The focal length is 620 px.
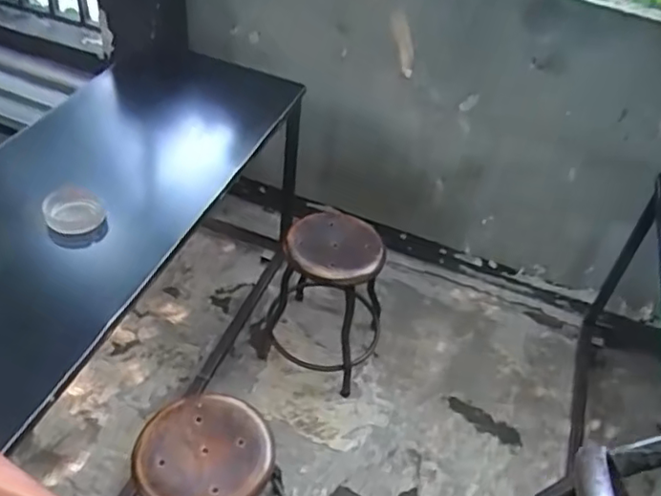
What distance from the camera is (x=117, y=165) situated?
265.5cm

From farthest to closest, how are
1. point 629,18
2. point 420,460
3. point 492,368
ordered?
1. point 492,368
2. point 420,460
3. point 629,18

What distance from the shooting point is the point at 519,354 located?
177.1cm

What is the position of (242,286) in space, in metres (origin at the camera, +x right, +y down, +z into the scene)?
(-0.263, 0.117, 1.904)

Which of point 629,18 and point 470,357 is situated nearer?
point 629,18

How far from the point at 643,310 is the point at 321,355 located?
0.945 meters

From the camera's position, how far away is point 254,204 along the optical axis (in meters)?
2.070

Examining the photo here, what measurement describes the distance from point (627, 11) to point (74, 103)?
2.191 metres

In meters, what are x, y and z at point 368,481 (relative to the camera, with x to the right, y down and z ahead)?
(0.093, 0.567, 1.503)

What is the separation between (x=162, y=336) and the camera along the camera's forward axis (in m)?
1.735

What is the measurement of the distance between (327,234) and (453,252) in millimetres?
554

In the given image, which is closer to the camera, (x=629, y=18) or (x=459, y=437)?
(x=629, y=18)

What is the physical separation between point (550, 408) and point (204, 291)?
40.14 inches

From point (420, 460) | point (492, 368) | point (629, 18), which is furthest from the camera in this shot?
point (492, 368)

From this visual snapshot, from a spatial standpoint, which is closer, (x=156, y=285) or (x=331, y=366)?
(x=331, y=366)

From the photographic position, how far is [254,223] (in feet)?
6.611

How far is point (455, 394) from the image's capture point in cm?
168.7

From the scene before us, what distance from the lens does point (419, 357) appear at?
5.791ft

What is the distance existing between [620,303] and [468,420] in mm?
572

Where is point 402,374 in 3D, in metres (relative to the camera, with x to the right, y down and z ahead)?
(0.199, 0.347, 1.699)

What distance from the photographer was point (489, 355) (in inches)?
69.37

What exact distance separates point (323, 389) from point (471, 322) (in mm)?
514

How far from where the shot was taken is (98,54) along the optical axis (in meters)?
1.874
